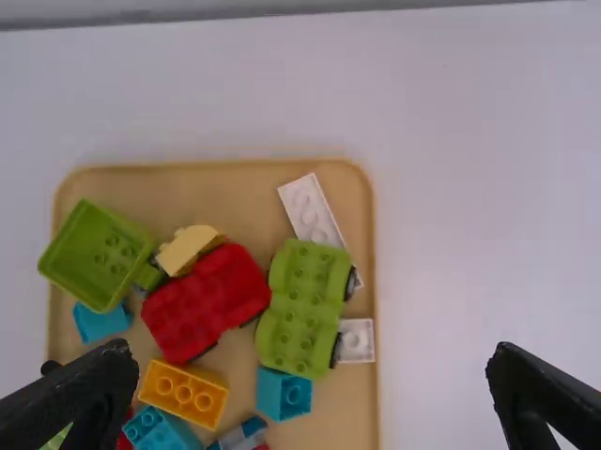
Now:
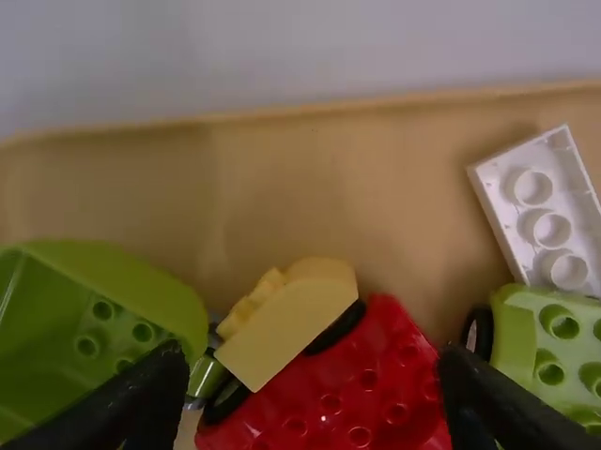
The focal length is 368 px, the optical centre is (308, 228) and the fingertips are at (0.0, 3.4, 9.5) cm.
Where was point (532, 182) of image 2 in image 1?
[304, 198]
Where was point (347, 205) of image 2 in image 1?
[229, 204]
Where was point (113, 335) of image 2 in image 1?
[111, 253]
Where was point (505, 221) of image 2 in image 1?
[293, 214]
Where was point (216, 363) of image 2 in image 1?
[157, 272]
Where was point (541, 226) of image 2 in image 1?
[307, 217]
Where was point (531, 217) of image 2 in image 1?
[303, 213]
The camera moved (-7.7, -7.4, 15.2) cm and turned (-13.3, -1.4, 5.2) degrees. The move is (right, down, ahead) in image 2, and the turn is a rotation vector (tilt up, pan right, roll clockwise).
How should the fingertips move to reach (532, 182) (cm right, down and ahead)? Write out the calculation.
Match in image 1: (304, 198)
Lens distortion: small
Corrected for the turn = (304, 198) rotated by (13.3, 1.4, -5.2) degrees = (306, 109)
Parallax in x = 306 − 532 = -226 px
Pixels from centre = 306 − 308 = -2 px
Depth = (focal length × move right − pixels from centre × move ahead) / parallax = (368 × (-7.7) − (-2) × 15.2) / (-226) = (-2833.6 − (-30.4)) / (-226) = -2803.2 / (-226) = 12.4 cm
Right of the camera = (x − centre x) × depth / focal length = (532 − 308) × 12.4 / 368 = 7.5 cm
Down from the camera = (y − centre y) × depth / focal length = (182 − 228) × 12.4 / 368 = -1.6 cm
Offset = (right, down, depth) − fingertips = (7.5, -1.6, 12.4) − (0.0, 3.4, 9.5) = (7.5, -5.0, 2.9) cm
Would closing now pinch that exact spot? no
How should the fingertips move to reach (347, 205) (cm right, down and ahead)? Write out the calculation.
Match in image 1: (229, 204)
Lens distortion: small
Corrected for the turn = (229, 204) rotated by (13.3, 1.4, -5.2) degrees = (229, 123)
Parallax in x = 229 − 347 = -118 px
Pixels from centre = 229 − 308 = -79 px
Depth = (focal length × move right − pixels from centre × move ahead) / parallax = (368 × (-7.7) − (-79) × 15.2) / (-118) = (-2833.6 − (-1200.8)) / (-118) = -1632.8 / (-118) = 13.8 cm
Right of the camera = (x − centre x) × depth / focal length = (347 − 308) × 13.8 / 368 = 1.5 cm
Down from the camera = (y − centre y) × depth / focal length = (205 − 228) × 13.8 / 368 = -0.9 cm
Offset = (right, down, depth) − fingertips = (1.5, -0.9, 13.8) − (0.0, 3.4, 9.5) = (1.5, -4.3, 4.3) cm
Would closing now pinch that exact spot? no
